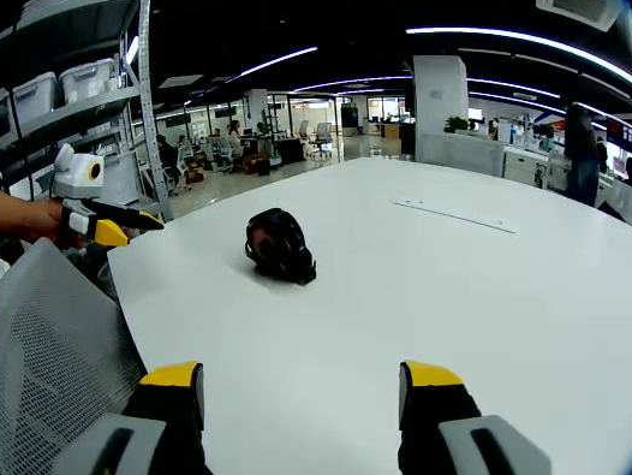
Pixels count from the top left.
Q1. Please report the distance between the lens and the tape measure at (279,242).
A1. The tape measure at (279,242) sits about 12.2 inches away.

Q2. Please report the distance between the lens and the spot at (375,184).
A2. The spot at (375,184) sits about 29.3 inches away.

Q3. Please report the distance between the lens and the spot at (507,316).
A3. The spot at (507,316) sits about 8.8 inches away.

Q4. Please report the distance between the lens and the spot at (352,91).
A4. The spot at (352,91) sits about 199.3 inches away.

Q5. Please report the distance between the lens and the spot at (226,122).
A5. The spot at (226,122) sits about 200.7 inches away.

Q6. Please report the distance between the lens and the spot at (138,196).
A6. The spot at (138,196) sits about 41.7 inches away.

